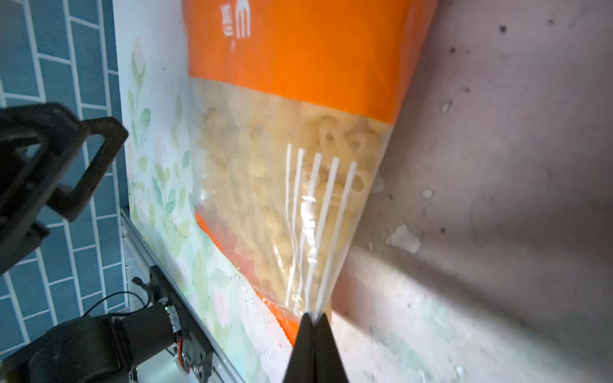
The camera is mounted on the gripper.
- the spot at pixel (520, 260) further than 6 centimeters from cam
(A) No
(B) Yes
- (B)
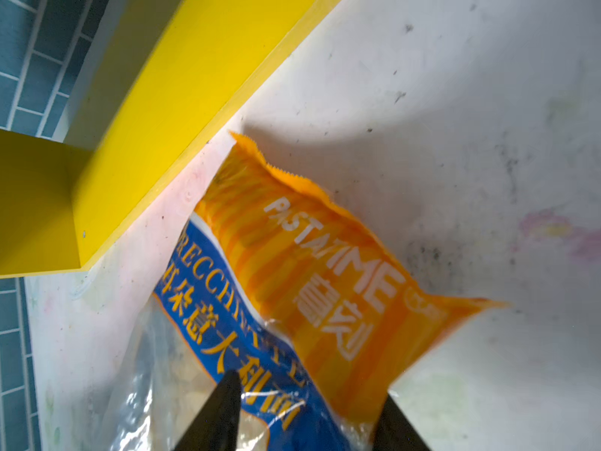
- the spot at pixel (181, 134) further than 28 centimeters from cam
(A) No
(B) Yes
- (A)
